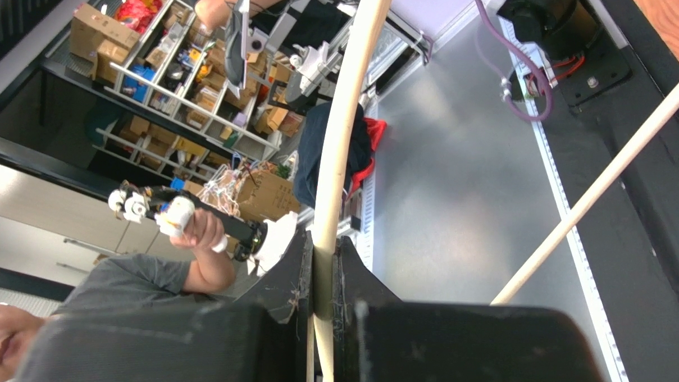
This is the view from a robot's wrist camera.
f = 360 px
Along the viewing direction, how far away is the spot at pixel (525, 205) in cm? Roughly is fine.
47
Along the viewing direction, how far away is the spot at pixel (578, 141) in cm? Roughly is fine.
45
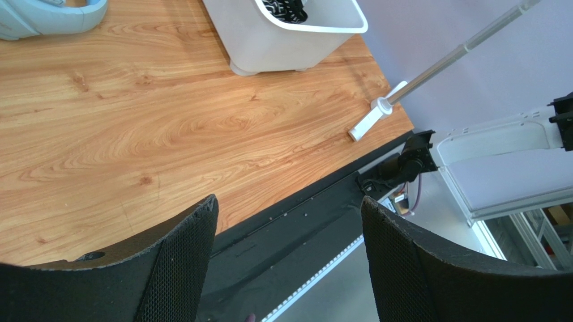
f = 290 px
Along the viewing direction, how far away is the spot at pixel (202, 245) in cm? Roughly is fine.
12
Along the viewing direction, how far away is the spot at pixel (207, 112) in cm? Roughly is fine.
51
